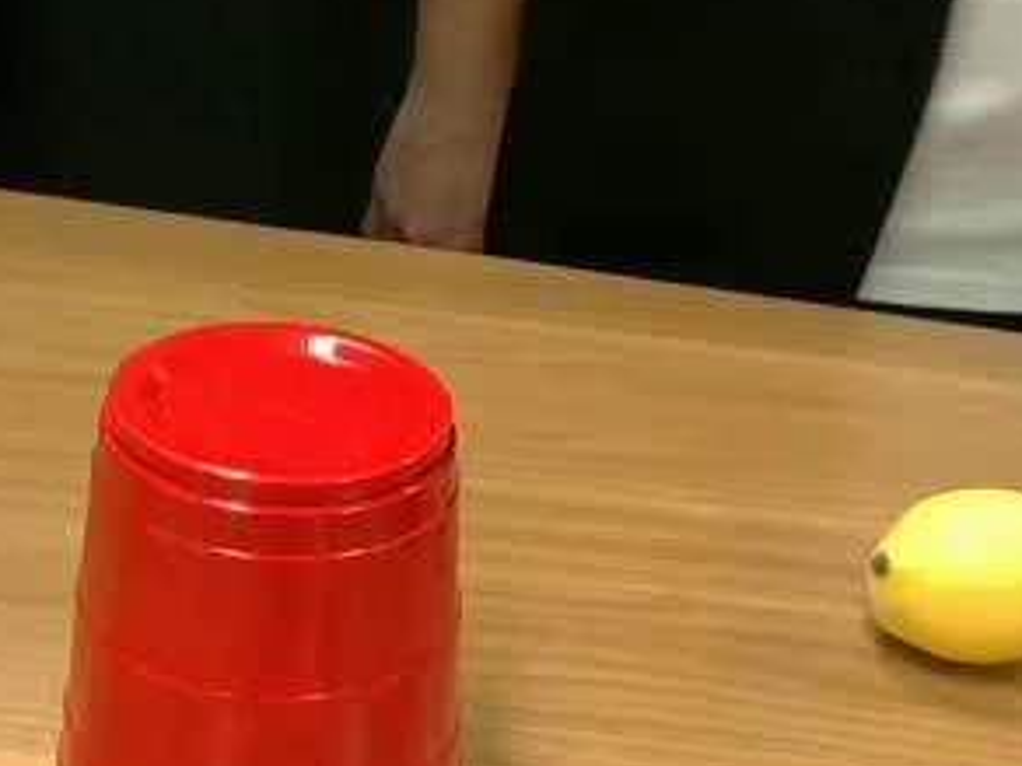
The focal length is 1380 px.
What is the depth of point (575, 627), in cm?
38.6
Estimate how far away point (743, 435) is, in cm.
49.8
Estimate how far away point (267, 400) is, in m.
0.238
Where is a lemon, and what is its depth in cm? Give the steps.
Pixel: (985, 571)
Edges: (985, 491), (985, 662)
Span in the image = 662 - 491 = 171 px
True span ~ 4.8 cm
Distance = focal length * true span / span in the image = 1380 * 4.8 / 171 = 38.7 cm
